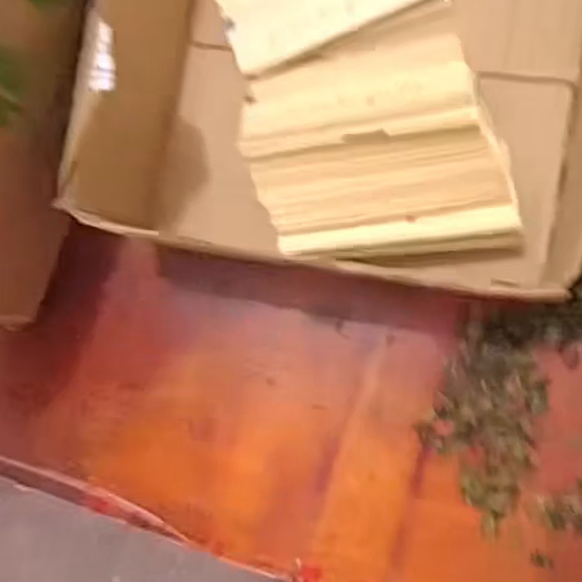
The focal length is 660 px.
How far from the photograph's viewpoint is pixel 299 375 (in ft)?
1.141

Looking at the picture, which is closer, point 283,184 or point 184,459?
point 283,184

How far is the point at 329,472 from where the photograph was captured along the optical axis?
344 mm

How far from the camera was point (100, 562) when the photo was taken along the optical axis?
48.53 inches

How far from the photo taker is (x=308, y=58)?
337mm

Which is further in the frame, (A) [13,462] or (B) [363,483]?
(A) [13,462]

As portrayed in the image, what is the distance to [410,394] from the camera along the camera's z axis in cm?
33.3

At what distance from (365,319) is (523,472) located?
10.9cm

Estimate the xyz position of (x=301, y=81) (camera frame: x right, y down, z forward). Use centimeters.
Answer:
(0.6, -10.6, 33.2)

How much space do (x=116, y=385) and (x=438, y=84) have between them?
230 millimetres

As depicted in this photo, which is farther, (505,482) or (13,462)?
(13,462)

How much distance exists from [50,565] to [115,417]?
103.0 centimetres

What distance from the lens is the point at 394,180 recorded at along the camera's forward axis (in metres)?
0.305

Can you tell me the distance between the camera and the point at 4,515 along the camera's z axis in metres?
1.265

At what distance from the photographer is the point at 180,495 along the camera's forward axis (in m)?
0.357

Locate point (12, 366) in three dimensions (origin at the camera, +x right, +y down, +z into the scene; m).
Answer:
(-0.151, 0.041, 0.381)

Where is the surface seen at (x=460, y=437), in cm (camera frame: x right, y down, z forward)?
(8.6, 7.4, 32.6)

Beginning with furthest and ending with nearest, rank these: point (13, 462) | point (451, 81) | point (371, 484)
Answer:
1. point (13, 462)
2. point (371, 484)
3. point (451, 81)

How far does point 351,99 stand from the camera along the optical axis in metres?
0.316

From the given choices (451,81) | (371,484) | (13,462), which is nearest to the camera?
(451,81)

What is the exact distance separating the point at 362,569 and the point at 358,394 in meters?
0.088

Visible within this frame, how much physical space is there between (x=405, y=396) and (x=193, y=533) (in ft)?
0.436

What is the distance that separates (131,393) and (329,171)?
163 millimetres
